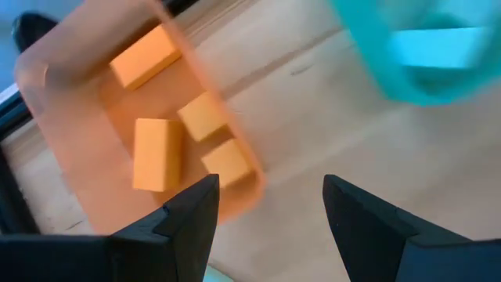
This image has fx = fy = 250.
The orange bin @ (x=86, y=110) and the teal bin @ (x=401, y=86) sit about 26.7 cm from each other.
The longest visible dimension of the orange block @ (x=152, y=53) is 6.0 cm.
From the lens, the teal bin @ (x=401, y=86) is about 16.1 cm away.
